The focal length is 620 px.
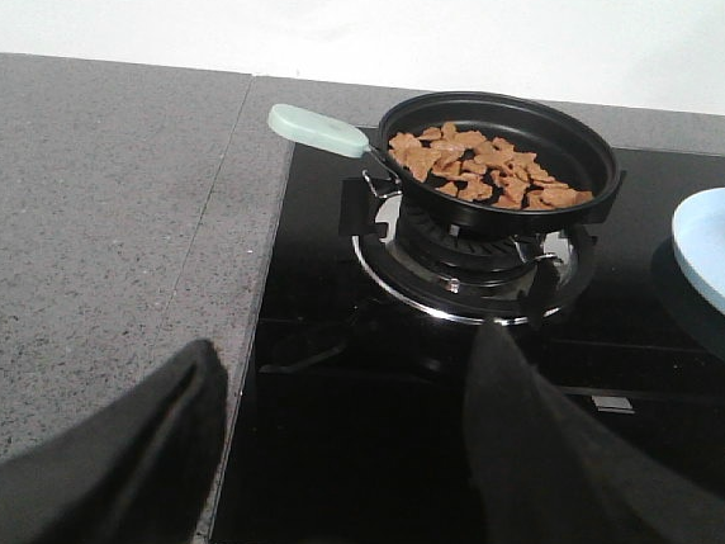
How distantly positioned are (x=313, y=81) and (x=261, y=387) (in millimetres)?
414

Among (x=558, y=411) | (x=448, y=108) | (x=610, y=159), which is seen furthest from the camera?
(x=448, y=108)

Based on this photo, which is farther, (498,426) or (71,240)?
(71,240)

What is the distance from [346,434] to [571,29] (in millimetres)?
499

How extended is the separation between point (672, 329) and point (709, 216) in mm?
139

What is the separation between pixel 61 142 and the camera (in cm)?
55.1

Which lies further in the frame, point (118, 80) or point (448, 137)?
point (118, 80)

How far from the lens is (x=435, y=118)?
1.582 ft

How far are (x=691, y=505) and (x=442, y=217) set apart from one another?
32.5 centimetres

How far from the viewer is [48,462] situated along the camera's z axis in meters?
0.075

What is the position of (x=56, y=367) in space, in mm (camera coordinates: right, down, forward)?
(-181, 56, 372)

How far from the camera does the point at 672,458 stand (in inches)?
13.98

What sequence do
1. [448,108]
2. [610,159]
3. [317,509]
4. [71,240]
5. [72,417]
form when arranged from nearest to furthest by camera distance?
[317,509] → [72,417] → [610,159] → [71,240] → [448,108]

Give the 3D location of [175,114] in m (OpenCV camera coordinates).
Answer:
(-0.182, -0.153, 0.601)

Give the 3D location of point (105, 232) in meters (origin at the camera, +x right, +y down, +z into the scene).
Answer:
(-0.192, -0.030, 0.466)

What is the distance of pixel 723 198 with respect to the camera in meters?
0.521

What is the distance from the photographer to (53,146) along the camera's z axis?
1.787ft

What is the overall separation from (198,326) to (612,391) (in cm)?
26.2

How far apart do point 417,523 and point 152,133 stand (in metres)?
0.423

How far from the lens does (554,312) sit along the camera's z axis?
0.432m

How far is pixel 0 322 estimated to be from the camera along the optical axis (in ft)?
1.295

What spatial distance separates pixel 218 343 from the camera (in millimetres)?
394

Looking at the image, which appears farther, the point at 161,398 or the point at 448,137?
the point at 448,137
